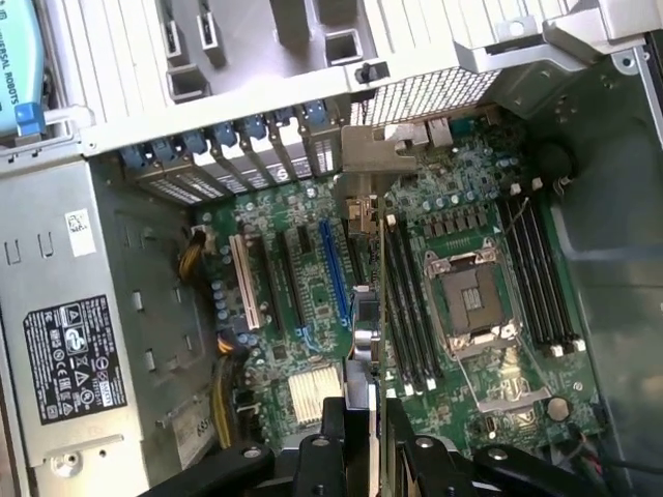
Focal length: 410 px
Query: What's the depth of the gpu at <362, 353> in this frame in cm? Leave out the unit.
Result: 13.9
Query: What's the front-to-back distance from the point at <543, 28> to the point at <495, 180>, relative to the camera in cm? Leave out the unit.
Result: 13.3
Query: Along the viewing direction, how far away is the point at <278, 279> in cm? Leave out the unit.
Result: 37.7
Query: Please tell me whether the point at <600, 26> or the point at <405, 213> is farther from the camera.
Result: point at <405, 213>
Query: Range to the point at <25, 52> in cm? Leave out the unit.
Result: 37.8
